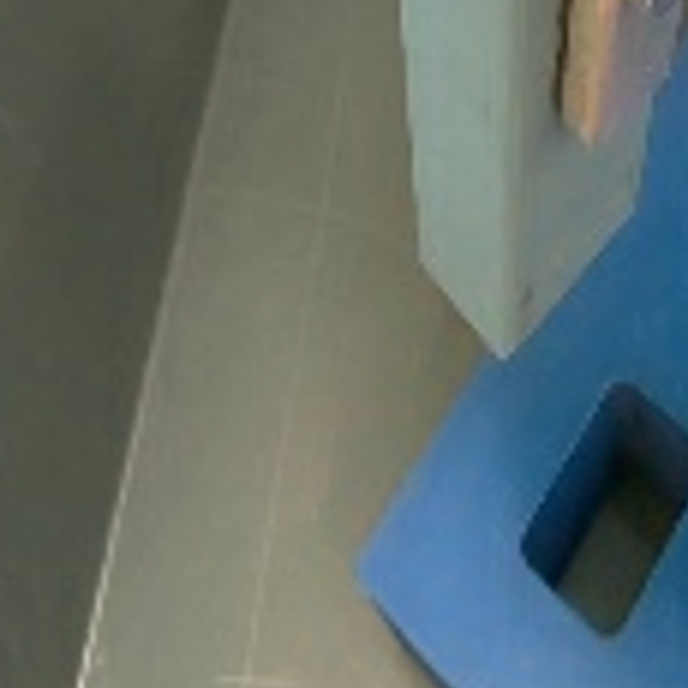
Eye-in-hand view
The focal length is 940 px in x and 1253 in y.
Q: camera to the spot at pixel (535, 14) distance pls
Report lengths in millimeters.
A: I'd say 127 millimeters.
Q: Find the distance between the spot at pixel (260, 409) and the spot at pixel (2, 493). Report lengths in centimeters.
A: Estimated: 7.8 centimeters.
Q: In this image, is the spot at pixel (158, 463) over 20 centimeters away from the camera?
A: Yep.
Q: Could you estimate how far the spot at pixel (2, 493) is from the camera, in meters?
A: It's 0.290 meters away.
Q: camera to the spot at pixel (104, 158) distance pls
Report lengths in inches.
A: Around 13.0 inches.
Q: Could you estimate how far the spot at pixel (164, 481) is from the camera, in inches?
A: Close to 12.7 inches.
